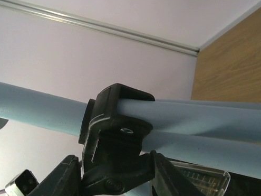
Q1. How far must I push the gripper forward so the fingertips line up with the metronome seen at [200, 180]?
A1. Around 0.182 m.

Q2. Which direction along the image's vertical axis must the gripper shift to point at the metronome seen at [200, 180]?
A2. Down.

Q3. The metronome seen at [200, 180] - right of the hand or not? Yes or no?
A3. Yes.

